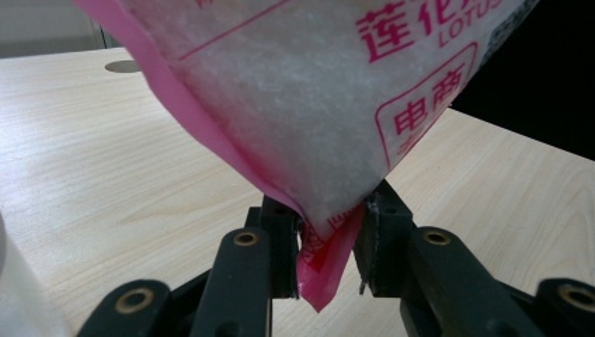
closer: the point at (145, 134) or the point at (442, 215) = The point at (442, 215)
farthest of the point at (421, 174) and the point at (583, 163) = The point at (583, 163)
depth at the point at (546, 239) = 0.196 m
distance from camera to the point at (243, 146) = 0.062 m
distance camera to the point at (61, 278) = 0.144 m
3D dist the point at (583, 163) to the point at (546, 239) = 0.142 m
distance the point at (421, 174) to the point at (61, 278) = 0.237 m
